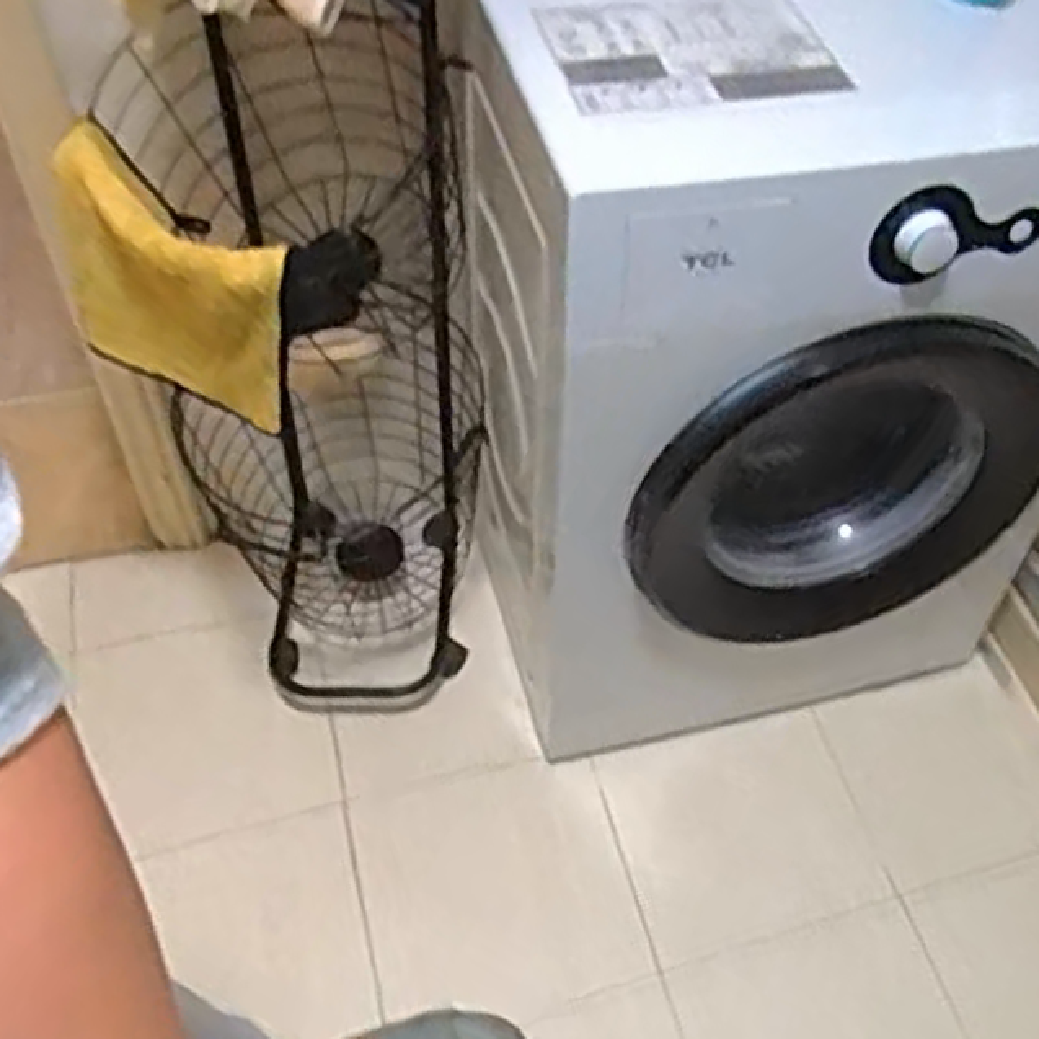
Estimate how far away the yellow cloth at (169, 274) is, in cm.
104.0
